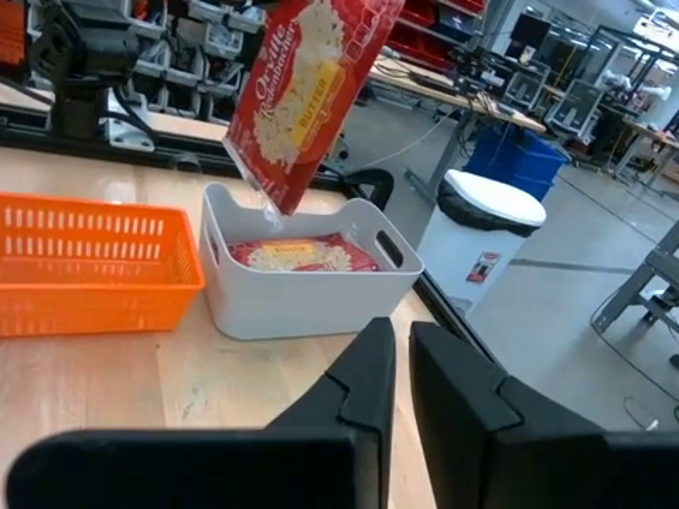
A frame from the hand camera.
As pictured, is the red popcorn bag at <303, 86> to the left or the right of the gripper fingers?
left
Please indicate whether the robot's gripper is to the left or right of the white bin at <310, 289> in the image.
right
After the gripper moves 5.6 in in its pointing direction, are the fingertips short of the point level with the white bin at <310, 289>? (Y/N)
Y.
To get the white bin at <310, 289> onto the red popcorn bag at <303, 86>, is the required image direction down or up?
up
